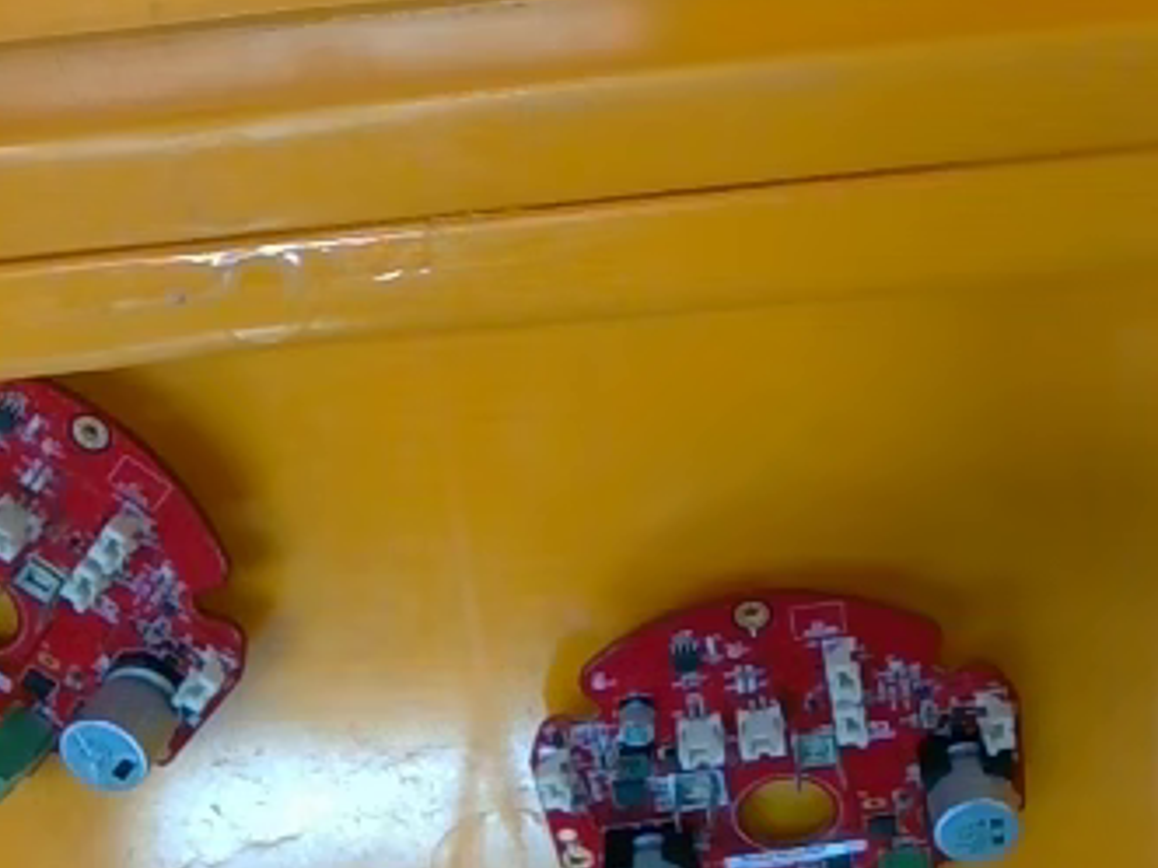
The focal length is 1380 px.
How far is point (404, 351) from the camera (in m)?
0.241
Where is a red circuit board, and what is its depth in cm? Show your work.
Location: (858, 705)
Edges: (537, 779), (1016, 751)
Size in the image = sqrt((1016 - 537)^2 + (779 - 751)^2) = 480 px
True size ≈ 8.8 cm
Depth = focal length * true size / size in the image = 1380 * 8.8 / 480 = 25.3 cm
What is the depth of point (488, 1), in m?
0.220
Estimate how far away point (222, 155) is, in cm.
16.5
